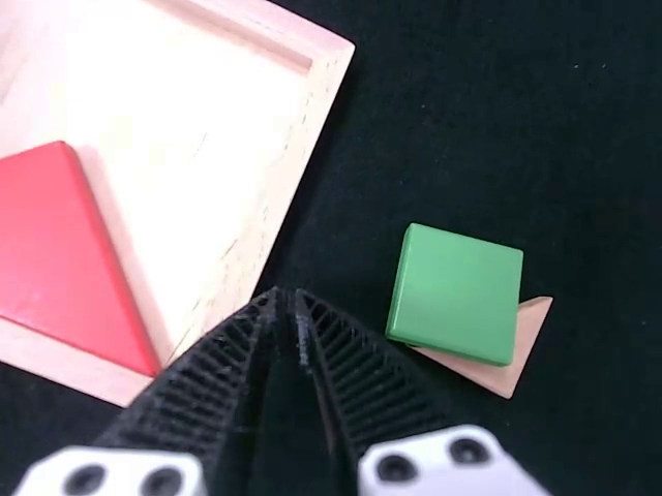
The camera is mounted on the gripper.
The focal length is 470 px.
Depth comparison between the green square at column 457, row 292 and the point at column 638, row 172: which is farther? The point at column 638, row 172.
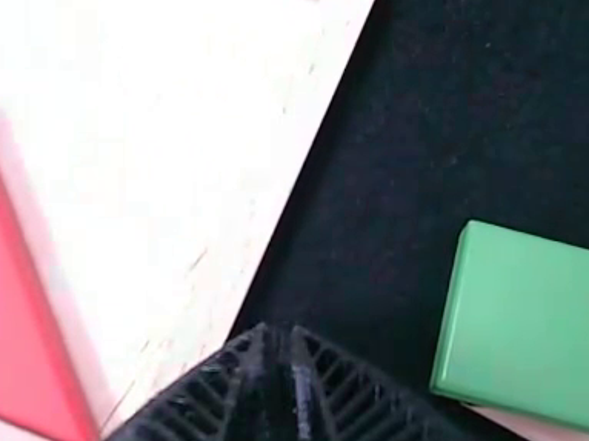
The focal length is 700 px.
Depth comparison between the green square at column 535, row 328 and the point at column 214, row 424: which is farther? The green square at column 535, row 328.
